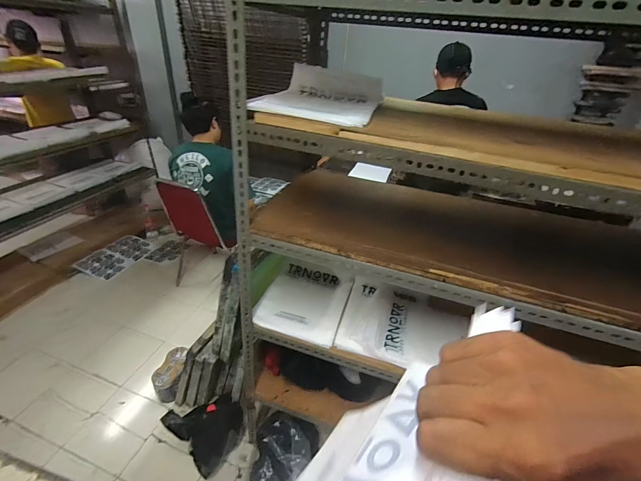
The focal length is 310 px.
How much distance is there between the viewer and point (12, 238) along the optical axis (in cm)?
200.9

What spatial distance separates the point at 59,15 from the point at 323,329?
263.2 centimetres

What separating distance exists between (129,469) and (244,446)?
1.507 feet

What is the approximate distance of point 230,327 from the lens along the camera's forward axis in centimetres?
108.2

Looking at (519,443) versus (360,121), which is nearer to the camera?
(519,443)

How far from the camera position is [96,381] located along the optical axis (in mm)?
1582

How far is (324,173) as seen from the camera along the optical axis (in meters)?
1.10

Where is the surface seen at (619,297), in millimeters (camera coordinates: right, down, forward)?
(922, 176, 969)

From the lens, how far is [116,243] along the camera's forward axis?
92.97 inches

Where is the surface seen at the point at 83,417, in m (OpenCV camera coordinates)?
(-1.075, 0.800, 1.422)

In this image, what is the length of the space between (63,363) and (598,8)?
2314 millimetres

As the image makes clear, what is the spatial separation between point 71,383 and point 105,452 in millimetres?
418

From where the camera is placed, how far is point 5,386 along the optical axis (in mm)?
1489

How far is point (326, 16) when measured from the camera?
907 millimetres

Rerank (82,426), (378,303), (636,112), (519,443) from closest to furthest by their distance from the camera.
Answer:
1. (519,443)
2. (378,303)
3. (82,426)
4. (636,112)

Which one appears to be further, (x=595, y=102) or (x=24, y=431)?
(x=595, y=102)

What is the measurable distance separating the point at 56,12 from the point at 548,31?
2705 millimetres

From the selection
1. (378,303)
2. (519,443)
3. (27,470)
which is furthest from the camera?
(378,303)

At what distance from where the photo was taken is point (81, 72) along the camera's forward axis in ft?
6.82

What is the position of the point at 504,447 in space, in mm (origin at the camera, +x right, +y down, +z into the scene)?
(85, 96, 146)

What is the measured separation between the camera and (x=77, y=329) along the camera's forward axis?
5.998ft

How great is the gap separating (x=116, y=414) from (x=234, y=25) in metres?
1.69

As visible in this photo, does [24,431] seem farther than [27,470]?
Yes
